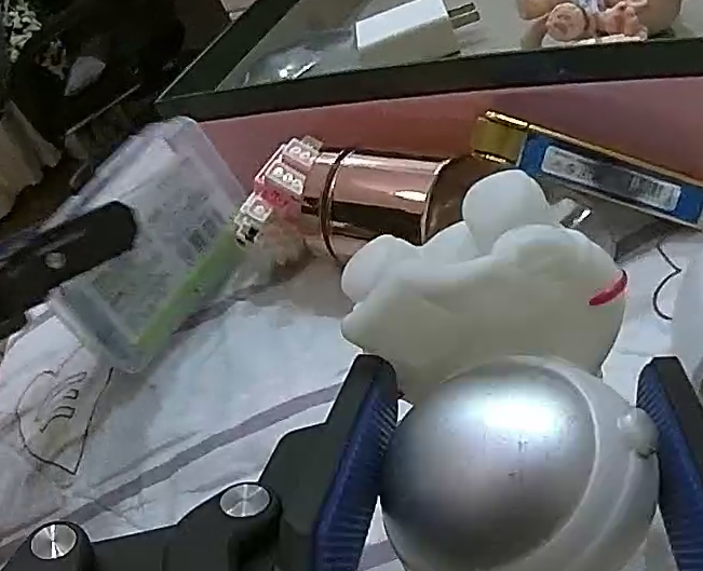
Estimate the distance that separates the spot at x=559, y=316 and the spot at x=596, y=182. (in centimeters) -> 10.2 centimeters
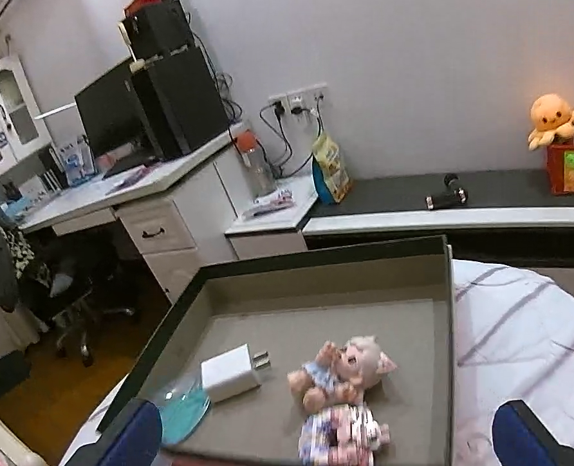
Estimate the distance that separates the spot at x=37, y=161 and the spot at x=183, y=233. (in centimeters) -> 170.6 centimeters
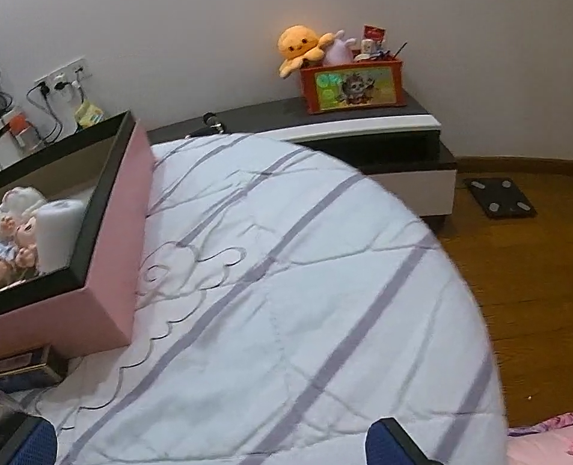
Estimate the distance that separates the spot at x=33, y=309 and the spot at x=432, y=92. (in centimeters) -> 149.3 centimeters
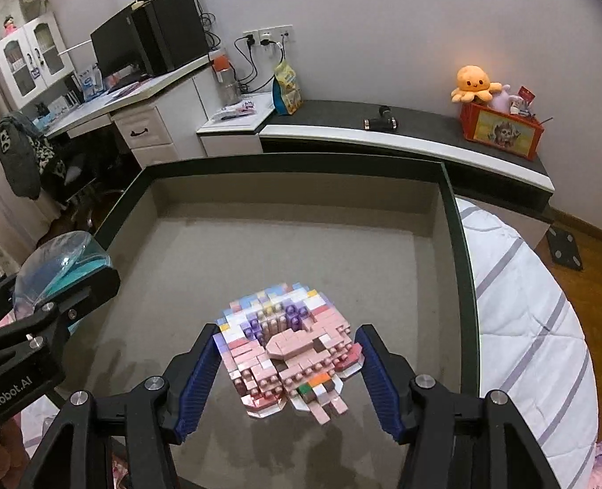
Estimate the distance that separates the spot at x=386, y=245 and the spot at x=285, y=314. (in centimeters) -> 13.1 centimeters
